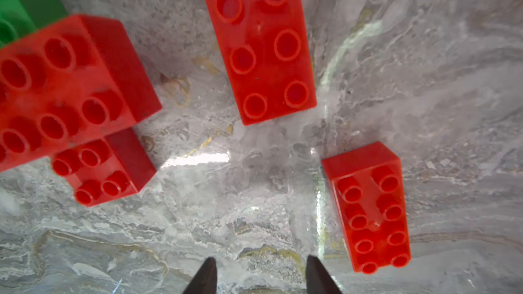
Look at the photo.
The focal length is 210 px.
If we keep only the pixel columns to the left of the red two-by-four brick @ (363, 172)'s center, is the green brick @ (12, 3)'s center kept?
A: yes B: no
A
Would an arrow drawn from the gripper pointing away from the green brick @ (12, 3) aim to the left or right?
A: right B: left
A
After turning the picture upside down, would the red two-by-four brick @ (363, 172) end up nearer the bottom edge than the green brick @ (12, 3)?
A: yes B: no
B
